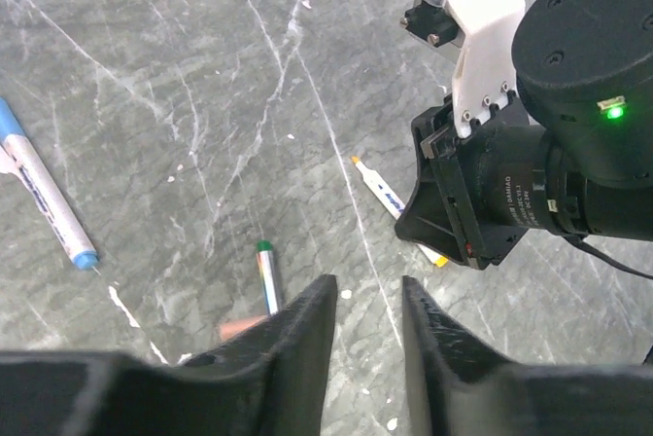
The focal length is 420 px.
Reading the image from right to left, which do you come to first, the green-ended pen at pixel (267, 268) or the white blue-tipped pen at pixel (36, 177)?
The green-ended pen.
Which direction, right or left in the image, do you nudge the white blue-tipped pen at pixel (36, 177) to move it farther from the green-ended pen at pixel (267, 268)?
Left.
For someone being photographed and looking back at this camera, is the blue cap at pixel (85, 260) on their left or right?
Right.
